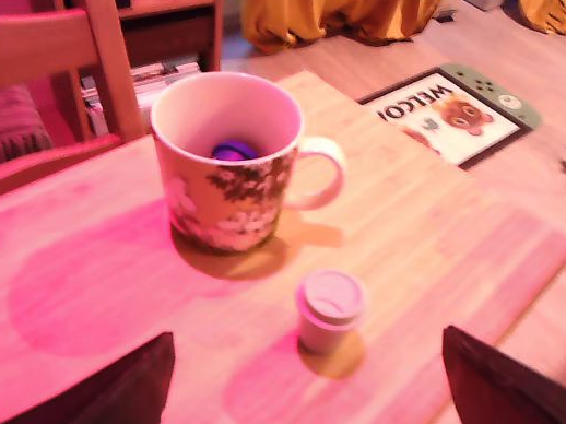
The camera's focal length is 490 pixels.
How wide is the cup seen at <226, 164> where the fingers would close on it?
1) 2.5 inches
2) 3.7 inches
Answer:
2) 3.7 inches
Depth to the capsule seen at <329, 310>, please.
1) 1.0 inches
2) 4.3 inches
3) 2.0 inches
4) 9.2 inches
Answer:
4) 9.2 inches
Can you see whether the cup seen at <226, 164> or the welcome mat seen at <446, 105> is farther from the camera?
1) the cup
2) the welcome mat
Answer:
2) the welcome mat
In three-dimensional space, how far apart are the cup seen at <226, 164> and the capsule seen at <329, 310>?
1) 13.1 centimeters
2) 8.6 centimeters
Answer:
2) 8.6 centimeters
